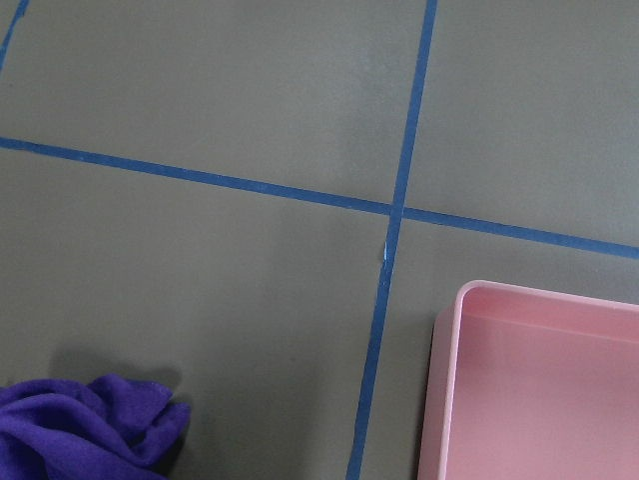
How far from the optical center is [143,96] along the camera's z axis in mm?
430

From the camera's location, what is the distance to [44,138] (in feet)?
1.39

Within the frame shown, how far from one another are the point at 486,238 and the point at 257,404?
0.23m

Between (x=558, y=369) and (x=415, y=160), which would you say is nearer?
(x=558, y=369)

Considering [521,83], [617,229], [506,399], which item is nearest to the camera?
[506,399]

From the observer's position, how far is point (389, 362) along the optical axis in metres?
0.37

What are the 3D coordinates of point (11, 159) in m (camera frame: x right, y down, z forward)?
(-0.282, -0.072, 0.420)

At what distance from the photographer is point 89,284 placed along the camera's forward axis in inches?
15.39

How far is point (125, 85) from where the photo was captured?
0.43 meters

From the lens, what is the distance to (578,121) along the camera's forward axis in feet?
1.35

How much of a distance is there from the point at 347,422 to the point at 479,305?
0.444 feet

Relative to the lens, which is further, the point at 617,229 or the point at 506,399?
the point at 617,229

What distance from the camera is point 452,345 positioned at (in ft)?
0.92

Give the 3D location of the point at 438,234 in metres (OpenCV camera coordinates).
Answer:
(0.100, -0.003, 0.391)

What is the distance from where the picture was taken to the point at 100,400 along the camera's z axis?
33.9 cm

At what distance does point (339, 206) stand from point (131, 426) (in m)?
0.23

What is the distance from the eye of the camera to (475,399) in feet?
1.18

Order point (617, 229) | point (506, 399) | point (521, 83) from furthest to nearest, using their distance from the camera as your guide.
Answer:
point (521, 83) > point (617, 229) > point (506, 399)

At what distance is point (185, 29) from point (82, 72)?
0.347 ft

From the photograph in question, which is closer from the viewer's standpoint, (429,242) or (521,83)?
(429,242)

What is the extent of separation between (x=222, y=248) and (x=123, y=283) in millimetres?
88

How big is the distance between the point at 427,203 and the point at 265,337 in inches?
7.01

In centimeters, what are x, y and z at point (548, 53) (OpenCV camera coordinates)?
(21.1, -17.1, 42.7)
